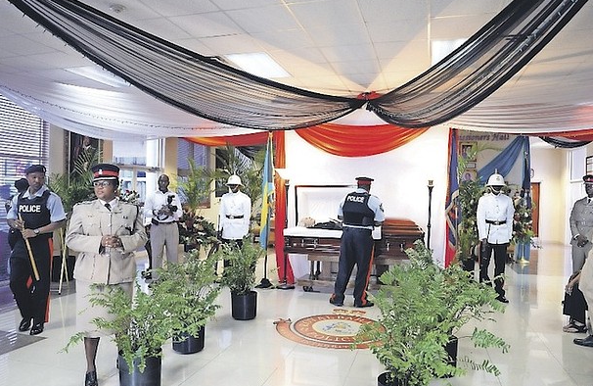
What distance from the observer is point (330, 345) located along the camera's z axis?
14.7ft

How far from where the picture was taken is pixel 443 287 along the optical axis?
3305 mm

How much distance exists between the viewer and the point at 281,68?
17.6 ft

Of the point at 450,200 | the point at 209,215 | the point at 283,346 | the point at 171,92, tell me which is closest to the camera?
the point at 171,92

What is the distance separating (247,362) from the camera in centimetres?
400

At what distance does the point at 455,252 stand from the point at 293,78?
3305mm

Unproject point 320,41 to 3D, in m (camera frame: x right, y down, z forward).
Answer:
(0.22, -1.37, 4.46)

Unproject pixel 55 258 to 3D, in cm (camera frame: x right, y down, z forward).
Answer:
(-346, 93, 704)

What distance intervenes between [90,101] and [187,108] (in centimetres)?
187

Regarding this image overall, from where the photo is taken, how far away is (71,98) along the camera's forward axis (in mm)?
4777

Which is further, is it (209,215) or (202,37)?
(209,215)

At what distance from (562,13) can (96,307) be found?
10.9ft

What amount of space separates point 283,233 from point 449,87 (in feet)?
14.0

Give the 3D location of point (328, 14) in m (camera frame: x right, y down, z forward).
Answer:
(0.25, -1.39, 3.82)

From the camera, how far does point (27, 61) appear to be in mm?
5069

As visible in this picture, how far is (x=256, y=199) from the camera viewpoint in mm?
9802

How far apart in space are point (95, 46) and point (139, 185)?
764 cm

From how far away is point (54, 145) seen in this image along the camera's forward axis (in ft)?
24.3

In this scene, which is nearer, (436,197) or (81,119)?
(81,119)

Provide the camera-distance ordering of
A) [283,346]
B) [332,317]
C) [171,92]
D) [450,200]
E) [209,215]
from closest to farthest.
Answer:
1. [171,92]
2. [283,346]
3. [332,317]
4. [450,200]
5. [209,215]

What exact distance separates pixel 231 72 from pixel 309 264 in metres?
4.76

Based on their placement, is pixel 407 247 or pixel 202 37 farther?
pixel 407 247

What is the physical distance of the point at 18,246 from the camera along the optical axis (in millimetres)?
4667
